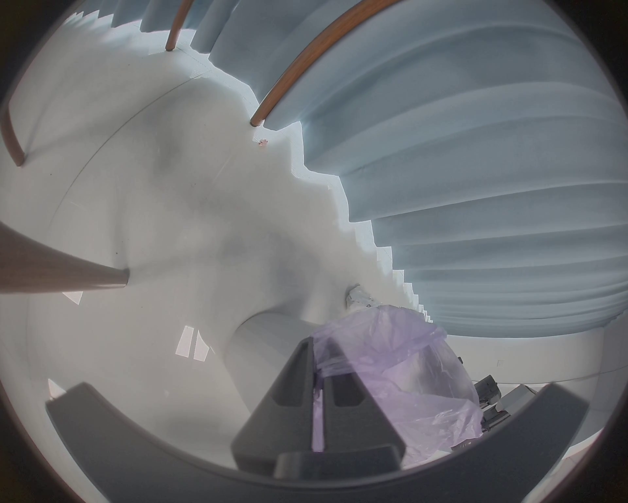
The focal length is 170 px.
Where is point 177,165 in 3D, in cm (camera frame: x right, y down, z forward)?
(-24.6, -15.5, 23.4)

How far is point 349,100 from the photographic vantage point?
0.993ft

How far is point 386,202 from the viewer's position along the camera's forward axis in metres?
0.429

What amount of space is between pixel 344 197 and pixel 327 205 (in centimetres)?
10.4

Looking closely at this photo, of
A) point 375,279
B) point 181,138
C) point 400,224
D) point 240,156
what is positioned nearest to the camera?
point 181,138

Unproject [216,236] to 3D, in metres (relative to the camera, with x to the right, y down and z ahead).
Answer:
(-0.181, -0.028, 0.288)

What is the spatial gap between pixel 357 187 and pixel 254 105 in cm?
36.8

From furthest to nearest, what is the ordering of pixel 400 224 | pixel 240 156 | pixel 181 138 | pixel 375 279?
pixel 375 279, pixel 400 224, pixel 240 156, pixel 181 138

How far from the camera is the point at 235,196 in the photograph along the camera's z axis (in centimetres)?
31.6

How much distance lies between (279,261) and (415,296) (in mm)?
1124

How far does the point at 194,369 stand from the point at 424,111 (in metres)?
0.605

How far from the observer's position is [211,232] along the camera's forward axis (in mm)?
282

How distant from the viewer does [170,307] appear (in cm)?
22.3

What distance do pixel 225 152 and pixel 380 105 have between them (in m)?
0.325

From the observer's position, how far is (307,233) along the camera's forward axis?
0.444m

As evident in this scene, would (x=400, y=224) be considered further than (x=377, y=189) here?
Yes

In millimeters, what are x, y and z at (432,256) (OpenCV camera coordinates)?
(479, 18, 603)

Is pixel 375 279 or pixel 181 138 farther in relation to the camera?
pixel 375 279

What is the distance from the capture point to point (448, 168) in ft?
0.977

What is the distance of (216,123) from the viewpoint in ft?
0.915

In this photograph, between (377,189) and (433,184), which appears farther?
(377,189)

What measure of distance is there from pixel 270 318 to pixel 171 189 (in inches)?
11.91

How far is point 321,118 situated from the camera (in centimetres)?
36.5
